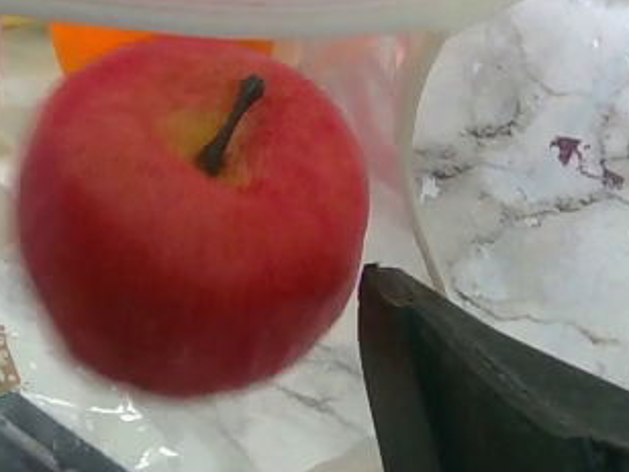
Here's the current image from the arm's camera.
Assess if the spot at pixel column 268, row 434 is at a larger distance from the camera than the spot at pixel column 184, row 168. Answer yes or no.
yes
Assess if the spot at pixel column 368, row 297 is at a larger distance from the camera than the spot at pixel column 417, row 256. Answer yes or no.
no
Assess if the spot at pixel column 627, row 307 is at a larger distance from the camera than the spot at pixel column 235, row 236. Answer yes or no.
yes
Compute the depth of the spot at pixel column 188, row 280 in camera coordinates. Tell me briefly.
Approximately 142 millimetres.
How far apart, point to point, are the spot at pixel column 417, row 256 and the spot at pixel column 368, row 297? Answer in a sentence.
It comes to 152 millimetres.
How far is it from the spot at pixel column 268, row 434 over to the spot at pixel column 184, row 168? Tell me briefly.
Around 206 millimetres.
The spot at pixel column 188, row 280 to the spot at pixel column 627, row 307, how far? Answer in a sentence.
I get 189 millimetres.
